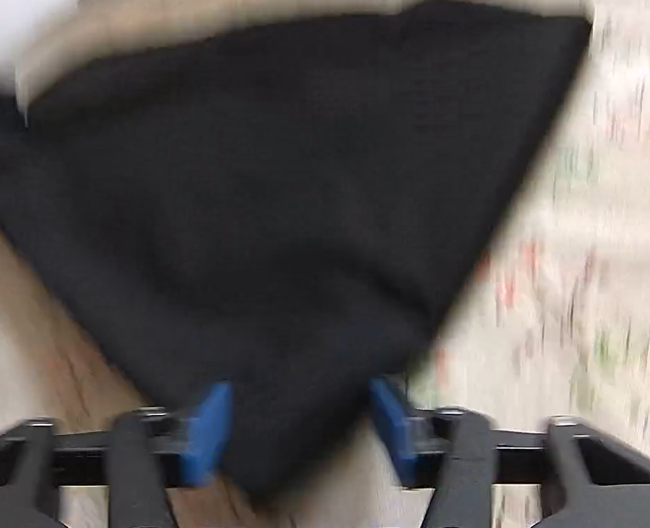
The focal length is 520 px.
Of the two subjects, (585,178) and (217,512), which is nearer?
(217,512)

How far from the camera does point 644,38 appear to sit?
25.5 centimetres

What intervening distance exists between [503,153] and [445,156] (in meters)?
0.025

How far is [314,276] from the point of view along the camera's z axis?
0.183 m

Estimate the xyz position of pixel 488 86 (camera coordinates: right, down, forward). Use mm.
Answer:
(78, -84, 230)

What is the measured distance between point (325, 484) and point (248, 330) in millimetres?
60

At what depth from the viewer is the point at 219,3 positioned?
0.492 m

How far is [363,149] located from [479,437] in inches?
5.92

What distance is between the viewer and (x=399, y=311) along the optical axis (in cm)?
18.0

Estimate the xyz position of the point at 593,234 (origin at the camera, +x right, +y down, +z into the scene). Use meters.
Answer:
(0.106, -0.011, 0.188)

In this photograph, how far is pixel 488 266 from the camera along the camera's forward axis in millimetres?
194

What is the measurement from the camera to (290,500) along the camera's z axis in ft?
0.475

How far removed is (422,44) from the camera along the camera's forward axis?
24.3cm

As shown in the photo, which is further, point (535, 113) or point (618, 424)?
point (535, 113)

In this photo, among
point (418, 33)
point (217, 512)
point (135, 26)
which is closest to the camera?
point (217, 512)

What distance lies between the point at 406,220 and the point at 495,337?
57 millimetres

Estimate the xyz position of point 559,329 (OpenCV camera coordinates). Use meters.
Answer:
(0.082, 0.023, 0.169)

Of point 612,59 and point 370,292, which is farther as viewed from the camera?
point 612,59

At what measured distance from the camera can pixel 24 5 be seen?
44.34 inches

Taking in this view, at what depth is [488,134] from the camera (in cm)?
21.6

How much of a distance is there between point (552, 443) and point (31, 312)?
293 mm

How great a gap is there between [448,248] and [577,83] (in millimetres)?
138

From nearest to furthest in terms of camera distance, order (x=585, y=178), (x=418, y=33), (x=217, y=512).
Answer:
1. (x=217, y=512)
2. (x=585, y=178)
3. (x=418, y=33)
